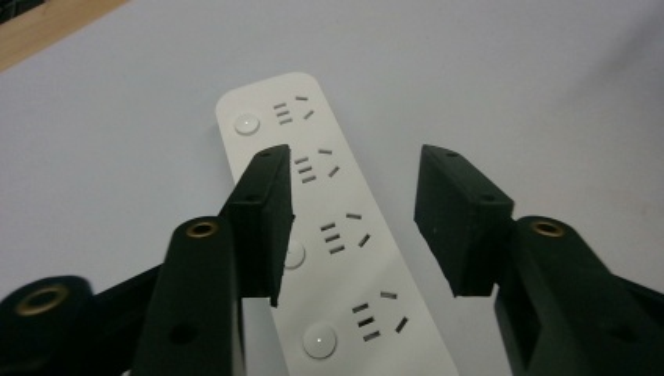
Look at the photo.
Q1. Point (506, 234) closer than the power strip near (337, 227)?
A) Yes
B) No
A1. A

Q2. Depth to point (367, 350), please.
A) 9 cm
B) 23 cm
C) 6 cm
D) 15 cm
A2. D

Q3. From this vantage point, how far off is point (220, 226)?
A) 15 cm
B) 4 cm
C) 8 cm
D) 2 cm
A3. C

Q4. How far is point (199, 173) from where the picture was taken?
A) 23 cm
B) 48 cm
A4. A

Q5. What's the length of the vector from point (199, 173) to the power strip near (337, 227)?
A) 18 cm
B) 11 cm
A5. B

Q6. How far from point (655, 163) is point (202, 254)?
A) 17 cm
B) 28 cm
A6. B

